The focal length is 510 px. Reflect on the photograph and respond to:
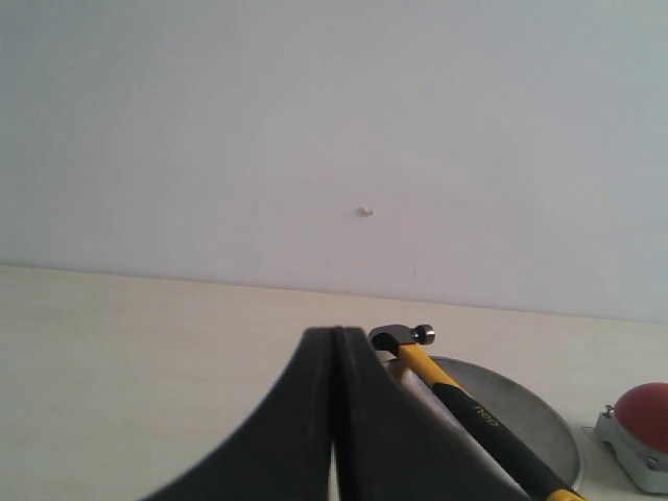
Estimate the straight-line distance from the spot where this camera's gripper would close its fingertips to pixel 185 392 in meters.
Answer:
0.395

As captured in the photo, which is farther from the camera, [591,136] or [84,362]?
[591,136]

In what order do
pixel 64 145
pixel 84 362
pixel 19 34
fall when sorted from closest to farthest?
pixel 84 362
pixel 19 34
pixel 64 145

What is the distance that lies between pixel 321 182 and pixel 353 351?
1.838 feet

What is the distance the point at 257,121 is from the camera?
616mm

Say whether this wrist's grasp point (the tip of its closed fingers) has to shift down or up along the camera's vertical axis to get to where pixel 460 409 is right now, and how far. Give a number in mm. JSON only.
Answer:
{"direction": "down", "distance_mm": 131}

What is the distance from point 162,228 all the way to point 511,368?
18.07 inches

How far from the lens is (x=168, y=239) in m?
0.661

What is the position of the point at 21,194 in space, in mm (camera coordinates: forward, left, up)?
(618, 370, 39)

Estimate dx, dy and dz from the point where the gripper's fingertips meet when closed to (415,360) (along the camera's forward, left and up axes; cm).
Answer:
(41.3, -8.5, -10.6)

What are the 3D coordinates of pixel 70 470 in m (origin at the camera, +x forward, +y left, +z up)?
(0.373, 0.188, -0.174)

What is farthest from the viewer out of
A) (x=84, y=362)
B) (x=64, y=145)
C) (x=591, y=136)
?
(x=591, y=136)

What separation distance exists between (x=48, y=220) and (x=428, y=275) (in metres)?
0.497

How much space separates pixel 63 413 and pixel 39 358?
0.284ft

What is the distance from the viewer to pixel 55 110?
0.586 metres

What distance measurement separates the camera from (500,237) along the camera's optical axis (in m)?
0.716

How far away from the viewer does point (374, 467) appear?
0.065 metres

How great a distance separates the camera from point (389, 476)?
0.063 m

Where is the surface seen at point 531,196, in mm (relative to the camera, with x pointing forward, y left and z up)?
(698, -270, 42)

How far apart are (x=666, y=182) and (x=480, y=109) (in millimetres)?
295

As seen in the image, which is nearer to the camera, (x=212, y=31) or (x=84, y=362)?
(x=84, y=362)

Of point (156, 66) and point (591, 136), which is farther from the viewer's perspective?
point (591, 136)

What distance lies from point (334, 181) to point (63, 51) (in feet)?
1.104

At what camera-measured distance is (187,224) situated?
65.5 centimetres

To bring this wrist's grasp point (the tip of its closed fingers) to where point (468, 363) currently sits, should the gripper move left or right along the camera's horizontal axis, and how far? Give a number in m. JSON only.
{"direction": "right", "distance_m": 0.148}

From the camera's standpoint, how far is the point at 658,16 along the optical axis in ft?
2.057

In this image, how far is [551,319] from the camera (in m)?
0.753
